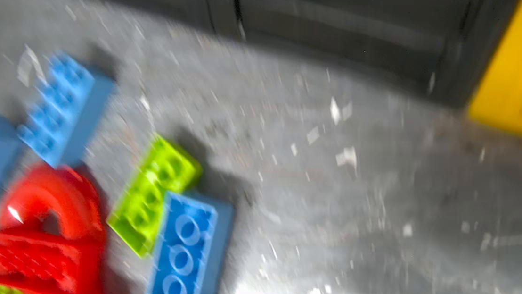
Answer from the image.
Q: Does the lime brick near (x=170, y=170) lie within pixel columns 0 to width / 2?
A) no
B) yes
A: B
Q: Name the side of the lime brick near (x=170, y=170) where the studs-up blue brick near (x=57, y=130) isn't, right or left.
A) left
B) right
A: B
